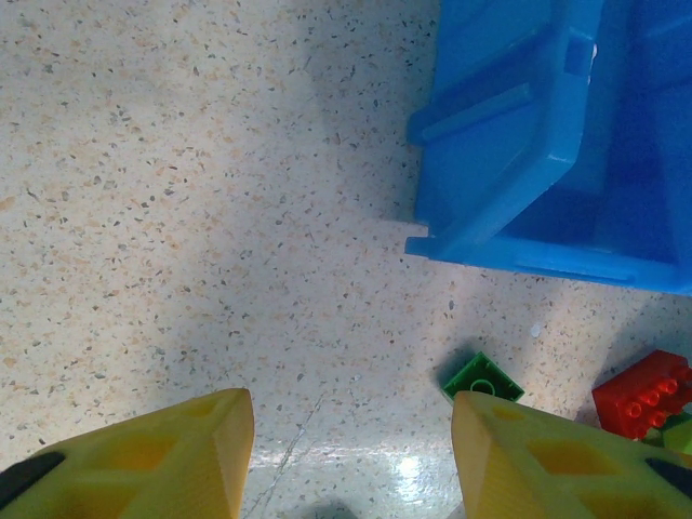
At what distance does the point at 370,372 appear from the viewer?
232mm

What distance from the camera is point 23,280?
0.18 meters

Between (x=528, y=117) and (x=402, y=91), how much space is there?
0.11 metres

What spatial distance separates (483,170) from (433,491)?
0.20 meters

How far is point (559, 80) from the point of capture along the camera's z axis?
11.7 cm

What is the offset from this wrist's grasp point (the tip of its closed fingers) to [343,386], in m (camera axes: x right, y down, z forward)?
(-0.003, 0.035, 0.135)

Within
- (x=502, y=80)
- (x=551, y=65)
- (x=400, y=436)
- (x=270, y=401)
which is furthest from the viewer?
(x=400, y=436)

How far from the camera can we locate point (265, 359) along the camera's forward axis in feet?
0.71

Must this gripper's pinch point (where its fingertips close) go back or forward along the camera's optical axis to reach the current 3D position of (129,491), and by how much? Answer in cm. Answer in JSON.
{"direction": "back", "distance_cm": 3.7}

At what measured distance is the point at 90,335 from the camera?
7.53 inches

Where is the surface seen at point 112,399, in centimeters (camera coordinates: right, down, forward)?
(-10.9, 6.6, 19.6)

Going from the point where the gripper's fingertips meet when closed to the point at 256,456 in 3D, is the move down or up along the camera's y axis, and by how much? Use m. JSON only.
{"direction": "down", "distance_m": 0.069}

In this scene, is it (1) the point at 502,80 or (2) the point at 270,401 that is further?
(2) the point at 270,401

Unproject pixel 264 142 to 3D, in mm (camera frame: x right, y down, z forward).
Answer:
(-40, -57, 207)

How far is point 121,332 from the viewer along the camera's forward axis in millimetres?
195

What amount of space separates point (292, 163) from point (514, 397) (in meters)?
0.18

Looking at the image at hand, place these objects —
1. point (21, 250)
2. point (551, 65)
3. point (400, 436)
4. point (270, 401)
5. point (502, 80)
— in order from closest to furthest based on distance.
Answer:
point (551, 65), point (502, 80), point (21, 250), point (270, 401), point (400, 436)

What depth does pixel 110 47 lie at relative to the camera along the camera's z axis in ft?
0.60

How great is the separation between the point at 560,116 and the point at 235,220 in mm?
146

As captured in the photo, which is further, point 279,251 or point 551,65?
point 279,251

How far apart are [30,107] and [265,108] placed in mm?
99

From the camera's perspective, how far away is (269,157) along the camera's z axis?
0.21 m

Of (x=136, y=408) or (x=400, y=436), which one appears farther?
(x=400, y=436)

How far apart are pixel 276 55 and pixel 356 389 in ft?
0.58

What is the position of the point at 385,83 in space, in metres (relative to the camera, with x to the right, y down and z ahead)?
(0.021, -0.093, 0.222)

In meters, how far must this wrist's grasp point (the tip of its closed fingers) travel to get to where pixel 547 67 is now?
0.11

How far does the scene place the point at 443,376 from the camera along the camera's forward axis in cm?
24.6
